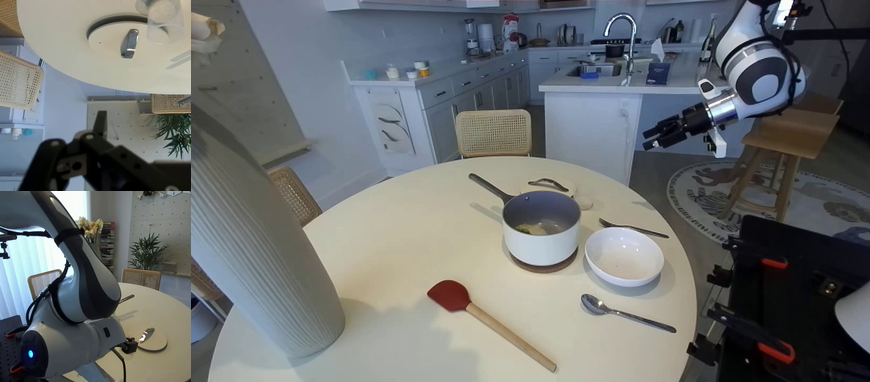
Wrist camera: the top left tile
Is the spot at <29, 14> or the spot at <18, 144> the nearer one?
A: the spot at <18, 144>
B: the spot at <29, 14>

B

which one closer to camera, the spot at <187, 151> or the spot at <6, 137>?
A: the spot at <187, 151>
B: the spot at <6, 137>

A

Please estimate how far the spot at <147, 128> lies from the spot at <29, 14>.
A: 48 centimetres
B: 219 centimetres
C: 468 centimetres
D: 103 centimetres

B

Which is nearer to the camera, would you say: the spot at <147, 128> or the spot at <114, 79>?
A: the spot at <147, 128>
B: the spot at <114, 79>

B

